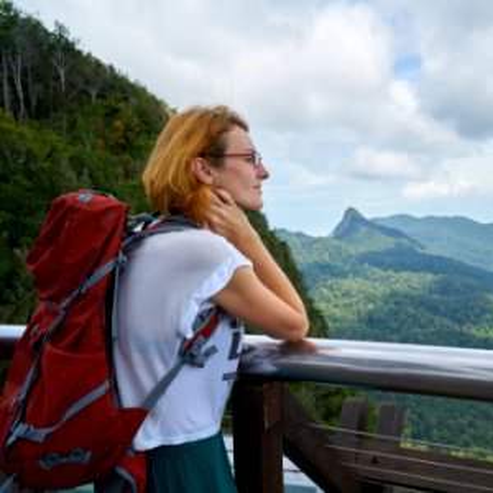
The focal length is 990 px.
Prompt: I'm wondering whether the backpack shoulder strap at 189,352 is less wide than 0.3 feet.
Response: yes

